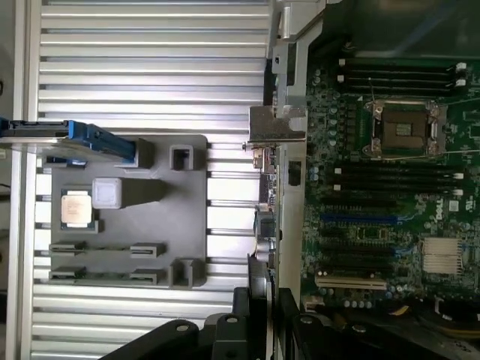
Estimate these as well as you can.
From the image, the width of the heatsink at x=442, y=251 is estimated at 4.8 centimetres.
